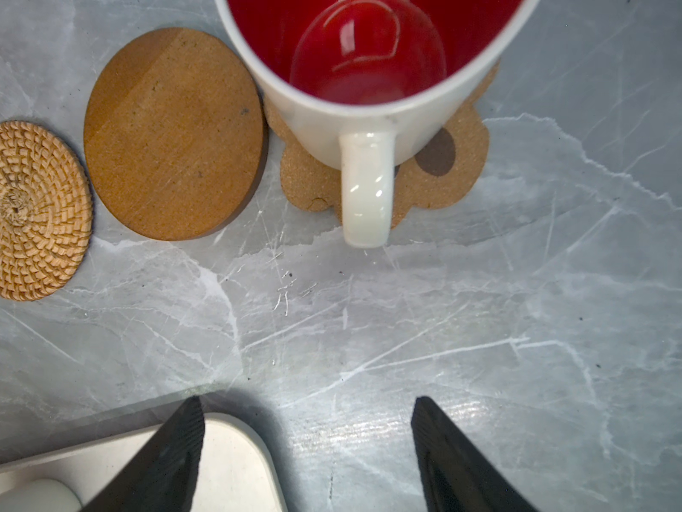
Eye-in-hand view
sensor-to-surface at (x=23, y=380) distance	18 centimetres
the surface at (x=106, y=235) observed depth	17 centimetres
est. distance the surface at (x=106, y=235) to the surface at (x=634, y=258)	29 centimetres
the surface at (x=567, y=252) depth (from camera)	16 centimetres
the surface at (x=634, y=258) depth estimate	15 centimetres
